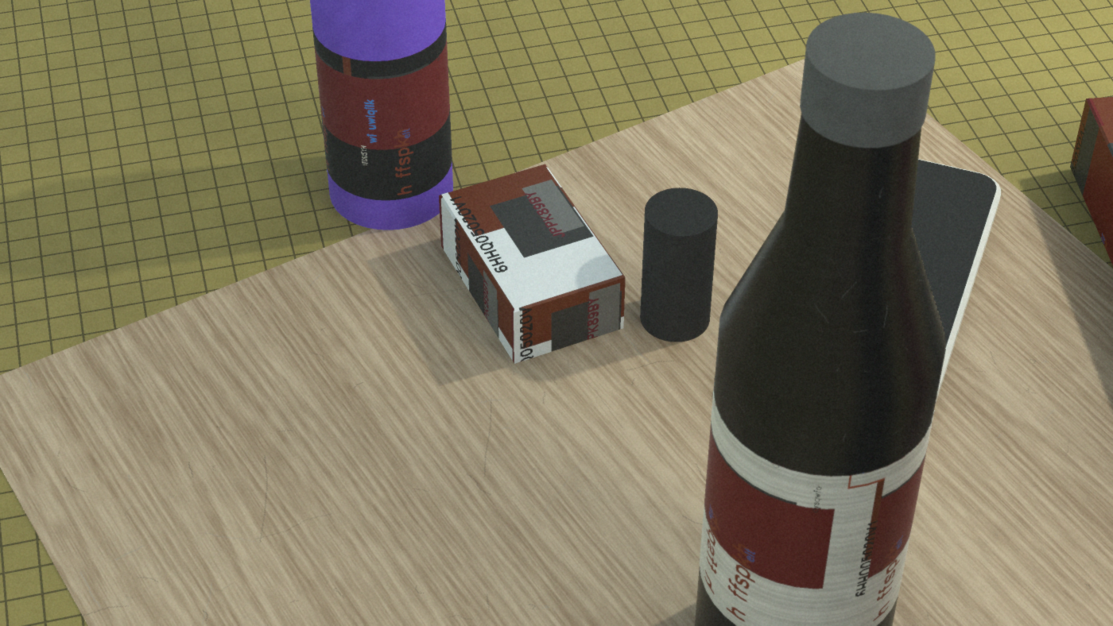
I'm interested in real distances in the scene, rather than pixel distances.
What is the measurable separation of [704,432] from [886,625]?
0.122m

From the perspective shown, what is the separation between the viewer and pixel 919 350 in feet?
1.686

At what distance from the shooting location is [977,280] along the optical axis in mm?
750

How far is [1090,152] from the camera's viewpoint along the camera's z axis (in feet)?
2.530

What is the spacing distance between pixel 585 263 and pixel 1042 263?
6.97 inches

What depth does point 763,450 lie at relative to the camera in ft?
1.742

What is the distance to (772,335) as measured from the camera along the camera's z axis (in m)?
0.512

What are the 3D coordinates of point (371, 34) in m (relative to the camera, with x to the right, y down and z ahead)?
(-0.065, -0.098, 0.706)

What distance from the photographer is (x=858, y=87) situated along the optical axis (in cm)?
45.9

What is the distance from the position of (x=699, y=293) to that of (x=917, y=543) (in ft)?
0.391

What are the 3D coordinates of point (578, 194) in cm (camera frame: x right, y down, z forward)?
(0.9, -4.6, 78.5)

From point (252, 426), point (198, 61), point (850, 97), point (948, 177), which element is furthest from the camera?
point (198, 61)

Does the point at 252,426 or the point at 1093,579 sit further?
the point at 252,426

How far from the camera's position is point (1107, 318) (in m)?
0.736

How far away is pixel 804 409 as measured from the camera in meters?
0.513

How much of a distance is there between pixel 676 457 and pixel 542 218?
0.107 metres

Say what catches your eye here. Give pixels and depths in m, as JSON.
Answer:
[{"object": "bottle", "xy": [828, 356], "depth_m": 0.506}, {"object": "cylinder", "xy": [678, 264], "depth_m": 0.700}]

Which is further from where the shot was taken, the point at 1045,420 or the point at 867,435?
the point at 1045,420
